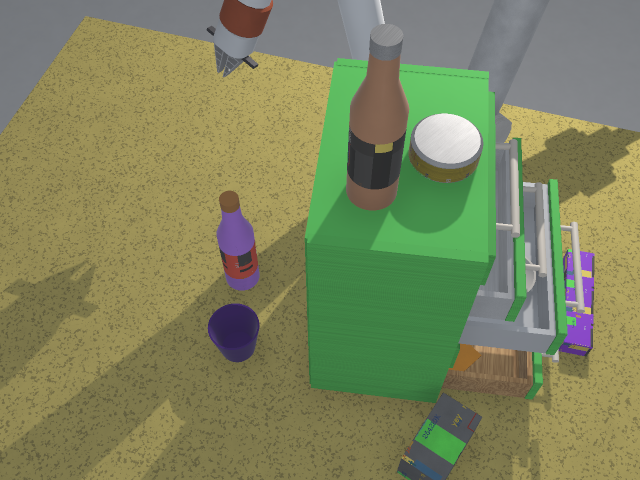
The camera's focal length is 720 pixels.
<question>I need the width of the cup. (in mm)</question>
<answer>84</answer>
<question>How wide is the bottle seen at 237,244, for grasping purposes in mm?</question>
<answer>57</answer>
